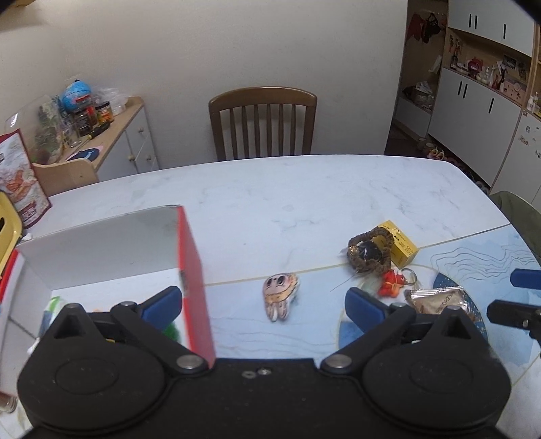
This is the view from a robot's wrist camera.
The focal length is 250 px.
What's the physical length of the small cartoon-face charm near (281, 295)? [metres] Around 0.054 m, longest side.
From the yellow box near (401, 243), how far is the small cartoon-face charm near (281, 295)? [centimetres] Around 19.4 cm.
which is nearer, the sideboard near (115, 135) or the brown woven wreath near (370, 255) The brown woven wreath is nearer.
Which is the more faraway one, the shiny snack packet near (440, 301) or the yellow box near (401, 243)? The yellow box, by depth.
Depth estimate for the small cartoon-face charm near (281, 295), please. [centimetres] The camera is 27.6 cm from the small cartoon-face charm near (281, 295).
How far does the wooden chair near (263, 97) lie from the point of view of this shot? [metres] Somewhere near 0.925 m.
